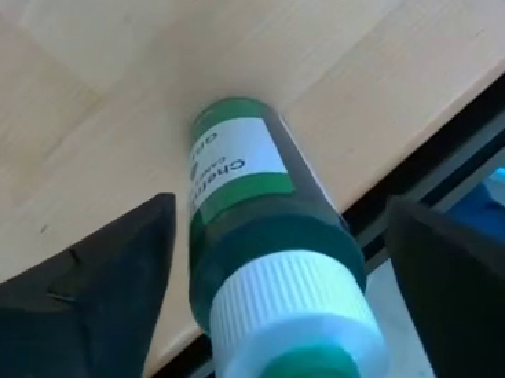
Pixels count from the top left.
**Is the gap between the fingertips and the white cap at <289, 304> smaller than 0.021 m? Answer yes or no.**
no

